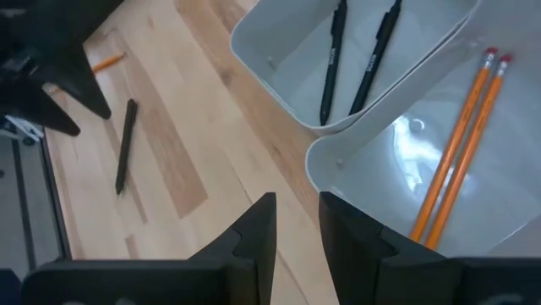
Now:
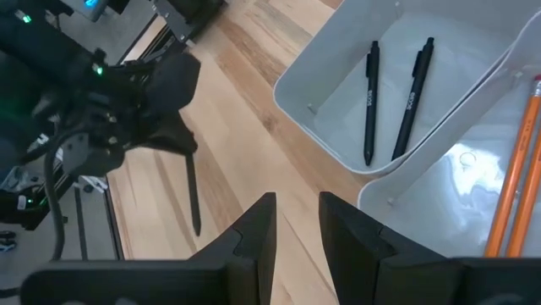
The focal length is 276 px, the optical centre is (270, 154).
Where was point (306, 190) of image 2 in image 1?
[259, 147]
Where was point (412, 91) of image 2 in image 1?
[374, 53]
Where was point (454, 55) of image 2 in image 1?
[418, 20]
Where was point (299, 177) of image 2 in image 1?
[253, 134]
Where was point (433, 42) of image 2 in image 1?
[400, 5]
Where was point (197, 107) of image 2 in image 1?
[150, 52]
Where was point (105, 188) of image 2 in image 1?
[40, 136]
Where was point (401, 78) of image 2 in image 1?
[364, 40]
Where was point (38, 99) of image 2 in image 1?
moved
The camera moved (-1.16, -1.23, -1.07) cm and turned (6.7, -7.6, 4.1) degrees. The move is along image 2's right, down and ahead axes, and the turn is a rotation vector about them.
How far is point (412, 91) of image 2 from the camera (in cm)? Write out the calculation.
In image 1: (374, 53)
Lens distortion: small
With the camera's turn undone = (374, 53) rotated by (-6.7, 7.6, -4.1) degrees = (407, 75)
Parallax in y = 75 - 91 = -16 px
Pixels from centre = 75 - 154 = -79 px
Depth = (focal length * move down - pixels from centre * move ahead) / parallax = (276 * (-1.23) - (-79) * (-1.07)) / (-16) = (-339.48 - 84.53) / (-16) = -424.01 / (-16) = 26.5 cm
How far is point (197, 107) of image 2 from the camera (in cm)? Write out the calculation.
In image 1: (150, 52)
Lens distortion: small
With the camera's turn undone = (150, 52) rotated by (-6.7, 7.6, -4.1) degrees = (189, 98)
Parallax in y = 98 - 107 = -9 px, too small to triangulate
Estimated depth: about 46.5 cm
